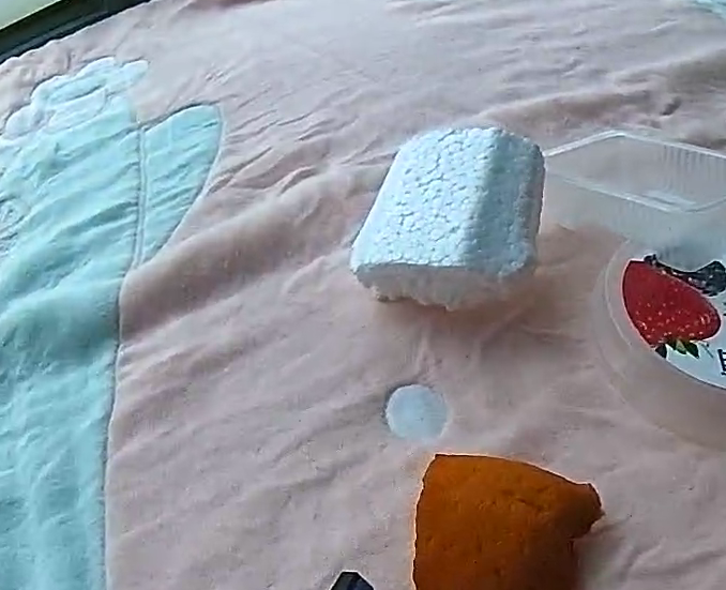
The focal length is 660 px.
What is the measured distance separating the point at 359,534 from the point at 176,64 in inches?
13.24

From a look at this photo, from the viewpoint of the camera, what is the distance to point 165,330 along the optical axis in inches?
9.38

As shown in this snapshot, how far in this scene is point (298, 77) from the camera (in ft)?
1.200

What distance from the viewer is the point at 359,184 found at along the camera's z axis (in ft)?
0.923

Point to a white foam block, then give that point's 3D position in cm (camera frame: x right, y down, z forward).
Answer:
[452, 221], at (2.8, -2.4, 20.9)

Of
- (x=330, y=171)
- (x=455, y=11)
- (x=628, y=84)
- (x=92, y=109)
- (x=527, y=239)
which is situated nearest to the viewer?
(x=527, y=239)

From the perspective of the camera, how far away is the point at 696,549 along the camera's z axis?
0.157 meters

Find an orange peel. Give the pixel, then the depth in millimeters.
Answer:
(500, 532), 151 millimeters

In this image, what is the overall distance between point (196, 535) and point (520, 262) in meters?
0.129

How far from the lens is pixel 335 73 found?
364mm

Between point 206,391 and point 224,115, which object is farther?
point 224,115

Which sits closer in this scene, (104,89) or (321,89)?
(321,89)

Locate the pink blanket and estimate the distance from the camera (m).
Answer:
[238, 136], 0.327 m

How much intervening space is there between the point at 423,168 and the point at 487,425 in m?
0.092

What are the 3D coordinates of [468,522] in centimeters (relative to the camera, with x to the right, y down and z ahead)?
(2.5, 5.6, 15.4)

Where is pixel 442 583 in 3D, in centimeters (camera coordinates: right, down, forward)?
(1.8, 7.3, 15.6)

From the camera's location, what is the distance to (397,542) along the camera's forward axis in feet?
0.568

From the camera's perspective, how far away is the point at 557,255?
0.245 m

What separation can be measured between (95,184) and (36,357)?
4.35 inches

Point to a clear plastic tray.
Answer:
(662, 180)

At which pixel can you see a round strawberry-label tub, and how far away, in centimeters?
(720,345), 18.7 centimeters

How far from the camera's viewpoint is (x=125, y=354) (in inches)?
9.17
